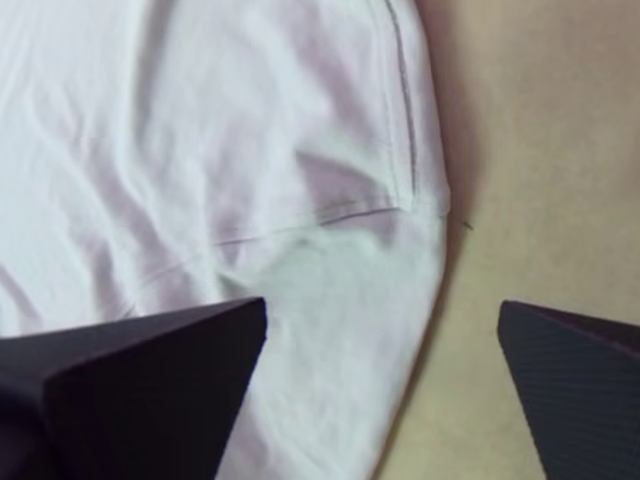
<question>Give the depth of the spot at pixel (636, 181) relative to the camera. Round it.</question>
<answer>5 inches</answer>
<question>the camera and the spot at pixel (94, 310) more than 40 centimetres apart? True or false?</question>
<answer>False</answer>
